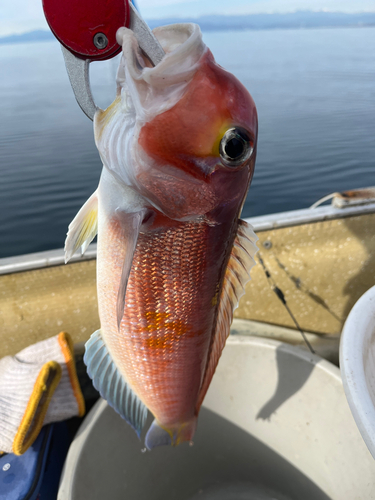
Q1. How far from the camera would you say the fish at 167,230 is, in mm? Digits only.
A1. 258

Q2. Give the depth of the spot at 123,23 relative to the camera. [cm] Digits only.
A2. 21.5

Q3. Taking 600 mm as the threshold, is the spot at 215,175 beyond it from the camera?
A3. No

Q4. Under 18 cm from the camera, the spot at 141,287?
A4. No

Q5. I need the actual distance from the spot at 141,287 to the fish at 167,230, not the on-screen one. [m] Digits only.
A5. 0.044

